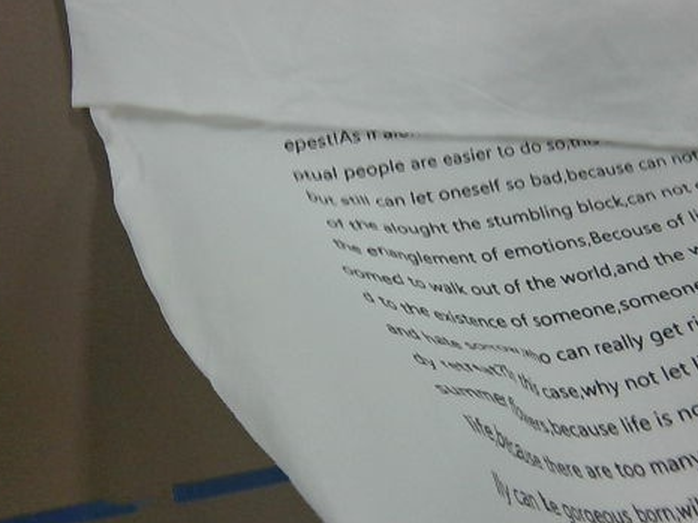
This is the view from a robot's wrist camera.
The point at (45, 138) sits 382 millimeters from the camera.
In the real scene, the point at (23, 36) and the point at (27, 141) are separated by 59 millimeters, point to point.
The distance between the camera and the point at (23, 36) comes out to 383 millimeters.
